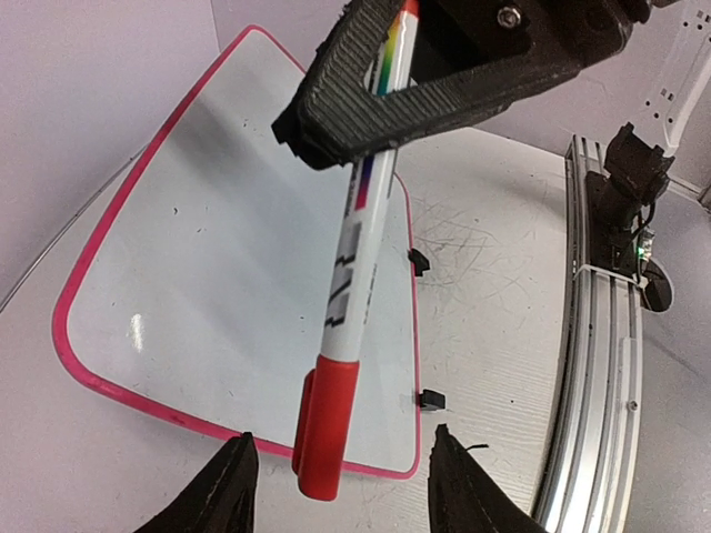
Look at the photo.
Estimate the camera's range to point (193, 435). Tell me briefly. About 317 millimeters from the camera.
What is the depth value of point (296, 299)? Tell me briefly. 234 millimeters, roughly.
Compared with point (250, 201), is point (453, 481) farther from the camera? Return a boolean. false
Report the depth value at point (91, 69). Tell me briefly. 462 millimeters.
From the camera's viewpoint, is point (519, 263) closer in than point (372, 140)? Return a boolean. false
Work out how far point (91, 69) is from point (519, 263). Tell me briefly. Roughly 699 millimeters.
